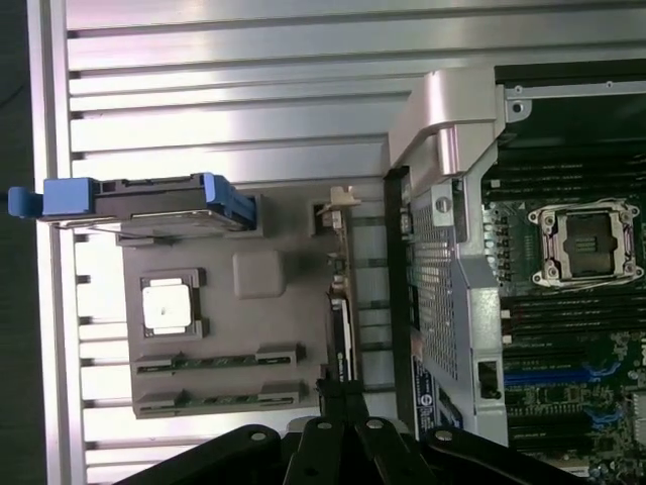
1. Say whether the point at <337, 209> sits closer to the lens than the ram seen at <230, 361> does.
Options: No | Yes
Yes
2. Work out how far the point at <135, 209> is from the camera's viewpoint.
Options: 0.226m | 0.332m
0.226m
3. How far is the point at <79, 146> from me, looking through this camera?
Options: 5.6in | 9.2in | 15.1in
15.1in
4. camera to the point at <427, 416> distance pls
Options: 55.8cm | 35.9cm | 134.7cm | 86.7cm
35.9cm
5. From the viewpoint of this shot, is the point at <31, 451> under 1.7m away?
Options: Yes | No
Yes
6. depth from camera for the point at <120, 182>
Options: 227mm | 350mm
227mm
